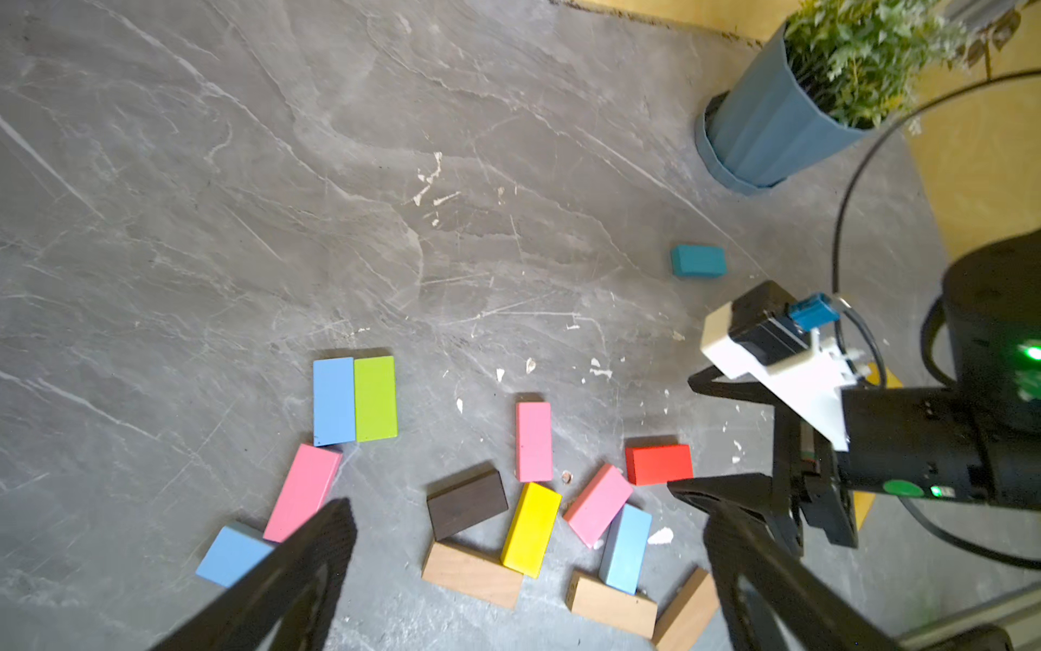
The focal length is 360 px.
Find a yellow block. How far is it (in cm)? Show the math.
Location: (529, 534)
Edges: (511, 523), (550, 535)
Apparent size = √((550 − 511)² + (535 − 523)²) = 41 px
Real size ≈ 3.3 cm
Distance = focal length × real size ÷ apparent size = 360 × 3.3 ÷ 41 = 29.0 cm
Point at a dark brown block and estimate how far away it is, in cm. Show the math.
Location: (464, 505)
Edges: (431, 520), (502, 488)
Apparent size = √((502 − 431)² + (520 − 488)²) = 78 px
Real size ≈ 5.8 cm
Distance = focal length × real size ÷ apparent size = 360 × 5.8 ÷ 78 = 26.8 cm
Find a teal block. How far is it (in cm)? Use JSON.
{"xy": [695, 261], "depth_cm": 40.1}
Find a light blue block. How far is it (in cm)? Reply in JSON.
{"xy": [630, 527], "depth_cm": 31.5}
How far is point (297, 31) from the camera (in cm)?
36.0
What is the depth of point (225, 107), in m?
0.325
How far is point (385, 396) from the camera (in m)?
0.289
